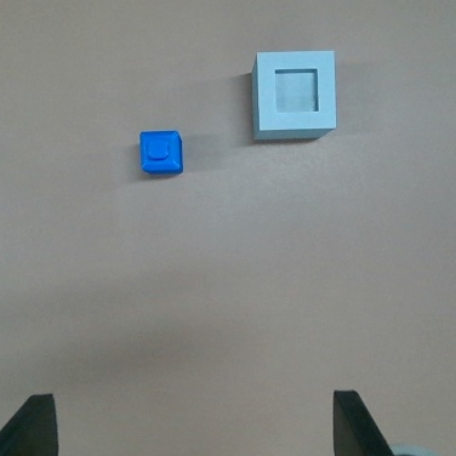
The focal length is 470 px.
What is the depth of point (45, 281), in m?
0.62
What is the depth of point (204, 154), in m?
0.62
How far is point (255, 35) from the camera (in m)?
0.62
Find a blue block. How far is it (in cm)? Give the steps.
Position in the image: (159, 146)
Edge pixels: (160, 131), (162, 174)
Span in pixels = sqrt((162 - 160)**2 + (174 - 131)**2) = 43 px
Actual span ~ 5.0 cm
Depth = focal length * actual span / span in pixels = 470 * 5.0 / 43 = 54.7 cm
